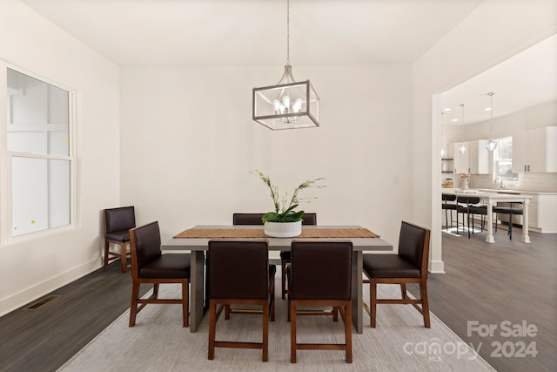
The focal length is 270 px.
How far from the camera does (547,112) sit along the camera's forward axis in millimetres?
6152

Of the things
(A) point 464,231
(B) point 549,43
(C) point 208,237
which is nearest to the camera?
(C) point 208,237

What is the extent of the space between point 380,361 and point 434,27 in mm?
3349

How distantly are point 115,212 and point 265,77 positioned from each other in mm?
2900

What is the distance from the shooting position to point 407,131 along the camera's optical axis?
4062 millimetres

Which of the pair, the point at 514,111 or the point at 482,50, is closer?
the point at 482,50

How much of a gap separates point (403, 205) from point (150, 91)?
419 cm

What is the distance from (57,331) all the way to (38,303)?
76cm

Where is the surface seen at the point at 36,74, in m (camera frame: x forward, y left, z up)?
(2.86, 2.54, 1.17)

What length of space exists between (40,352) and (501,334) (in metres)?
3.45

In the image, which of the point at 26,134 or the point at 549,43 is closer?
the point at 26,134

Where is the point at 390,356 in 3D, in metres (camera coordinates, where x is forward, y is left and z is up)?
(1.88, -0.77, -1.18)

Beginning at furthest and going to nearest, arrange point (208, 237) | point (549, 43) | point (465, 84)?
point (465, 84)
point (549, 43)
point (208, 237)

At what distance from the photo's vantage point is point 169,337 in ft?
6.94

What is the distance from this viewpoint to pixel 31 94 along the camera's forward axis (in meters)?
2.89

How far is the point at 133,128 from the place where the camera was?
4168 mm

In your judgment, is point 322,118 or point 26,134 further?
point 322,118

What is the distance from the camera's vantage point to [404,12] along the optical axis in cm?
277

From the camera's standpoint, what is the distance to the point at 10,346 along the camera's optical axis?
1993 millimetres

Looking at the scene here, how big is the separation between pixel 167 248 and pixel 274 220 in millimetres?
877

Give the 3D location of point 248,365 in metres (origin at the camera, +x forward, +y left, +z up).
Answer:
(1.80, 0.20, -1.18)

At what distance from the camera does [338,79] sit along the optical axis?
409 cm

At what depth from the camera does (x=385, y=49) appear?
11.7 feet
